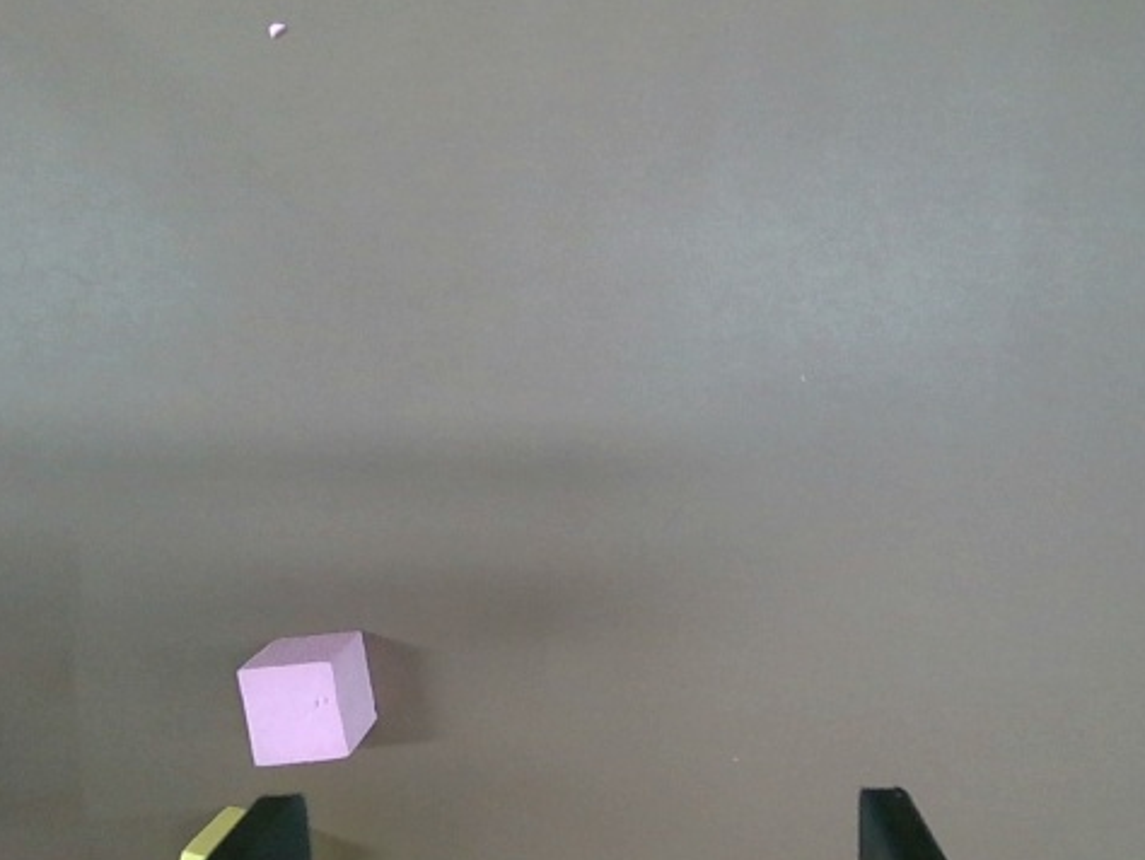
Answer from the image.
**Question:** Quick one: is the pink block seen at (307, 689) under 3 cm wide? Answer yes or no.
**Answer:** No.

